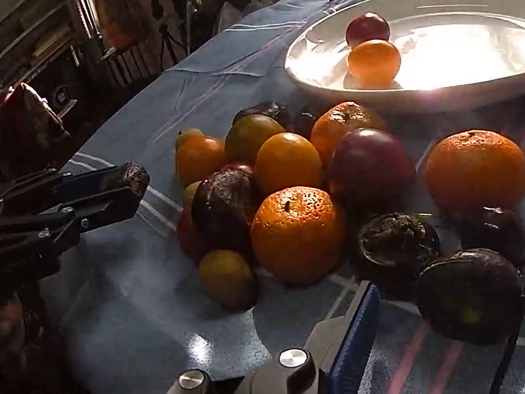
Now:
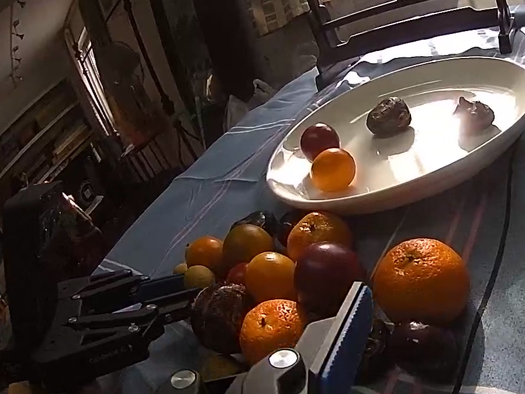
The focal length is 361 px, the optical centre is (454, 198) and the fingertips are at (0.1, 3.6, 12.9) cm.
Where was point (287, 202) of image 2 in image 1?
[313, 91]
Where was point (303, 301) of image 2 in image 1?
[336, 191]
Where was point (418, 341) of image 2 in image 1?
[496, 226]
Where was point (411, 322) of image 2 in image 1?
[484, 207]
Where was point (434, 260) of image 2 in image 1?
[503, 149]
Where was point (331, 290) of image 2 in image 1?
[372, 182]
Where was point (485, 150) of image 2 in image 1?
out of view
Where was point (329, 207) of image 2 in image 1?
[366, 99]
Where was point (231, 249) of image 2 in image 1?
[235, 139]
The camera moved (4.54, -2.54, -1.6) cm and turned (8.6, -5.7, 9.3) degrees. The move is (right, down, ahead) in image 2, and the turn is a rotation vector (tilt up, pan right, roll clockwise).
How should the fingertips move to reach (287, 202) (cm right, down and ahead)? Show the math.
Same point in image 1: (313, 91)
Lens distortion: large, but it mostly cancels out here
Without the rotation = (313, 91) rotated by (-8.6, 5.7, -9.3) degrees = (346, 170)
Disparity in x = 346 - 287 = 59 px
Pixels from centre = 346 - 454 = -108 px
Depth = (focal length · move right - pixels from centre · move ahead) / disparity = (361 · 4.54 - (-108) · (-1.6)) / 59 = (1638.94 - 172.8) / 59 = 1466.14 / 59 = 24.8 cm
Right of the camera ≈ -12.4 cm
Down from the camera ≈ 0.3 cm
From the fingertips = (right, down, depth) - fingertips = (-12.4, 0.3, 24.8) - (0.1, 3.6, 12.9) = (-12.5, -3.3, 11.9) cm
Between the fingers? no
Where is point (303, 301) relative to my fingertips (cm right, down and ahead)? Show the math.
Same point in image 1: (336, 191)
Lens distortion: too large to triangulate
Depth by eye ≈ 17.4 cm
Right of the camera ≈ -8.0 cm
Down from the camera ≈ 5.4 cm
From the fingertips = (right, down, depth) - fingertips = (-8.0, 5.4, 17.4) - (0.1, 3.6, 12.9) = (-8.1, 1.8, 4.5) cm
Between the fingers? no
